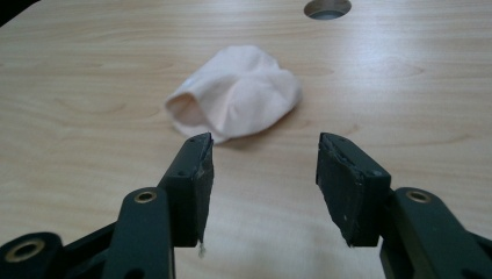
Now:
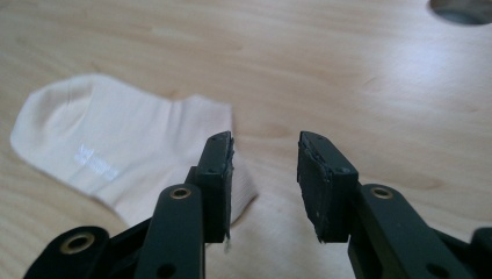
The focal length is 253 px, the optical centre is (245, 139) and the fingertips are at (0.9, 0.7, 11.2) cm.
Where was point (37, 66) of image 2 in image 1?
[9, 110]
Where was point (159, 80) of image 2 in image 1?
[111, 100]
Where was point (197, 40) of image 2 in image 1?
[139, 65]
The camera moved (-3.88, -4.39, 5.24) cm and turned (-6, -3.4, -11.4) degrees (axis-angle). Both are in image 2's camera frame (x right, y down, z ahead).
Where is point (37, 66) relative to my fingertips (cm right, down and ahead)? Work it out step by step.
Same point in image 1: (9, 110)
Lens distortion: small
Corrected for the turn = (9, 110) rotated by (6, 3.4, 11.4) degrees = (42, 41)
Shift in y = 41 − 66 = -25 px
Pixels from centre = 41 − 139 = -98 px
Depth = (focal length × move down − pixels from centre × move ahead) ÷ shift = (253 × (-4.39) − (-98) × 5.24) ÷ (-25) = (-1110.67 − (-513.52)) ÷ (-25) = -597.15 ÷ (-25) = 23.9 cm
Right of the camera ≈ -19.9 cm
Down from the camera ≈ -6.9 cm
From the fingertips = (right, down, depth) − fingertips = (-19.9, -6.9, 23.9) − (0.9, 0.7, 11.2) = (-20.8, -7.6, 12.7) cm
Between the fingers? no
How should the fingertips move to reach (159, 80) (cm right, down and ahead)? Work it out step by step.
Same point in image 1: (111, 100)
Lens distortion: small
Corrected for the turn = (111, 100) rotated by (6, 3.4, 11.4) degrees = (139, 50)
Shift in y = 50 − 80 = -30 px
Pixels from centre = 50 − 139 = -89 px
Depth = (focal length × move down − pixels from centre × move ahead) ÷ shift = (253 × (-4.39) − (-89) × 5.24) ÷ (-30) = (-1110.67 − (-466.36)) ÷ (-30) = -644.31 ÷ (-30) = 21.5 cm
Right of the camera = (x − centre x) × depth ÷ focal length = (159 − 245) × 21.5 ÷ 253 = -7.3 cm
Down from the camera = (y − centre y) × depth ÷ focal length = (80 − 139) × 21.5 ÷ 253 = -5.0 cm
From the fingertips = (right, down, depth) − fingertips = (-7.3, -5.0, 21.5) − (0.9, 0.7, 11.2) = (-8.2, -5.7, 10.3) cm
Between the fingers? no
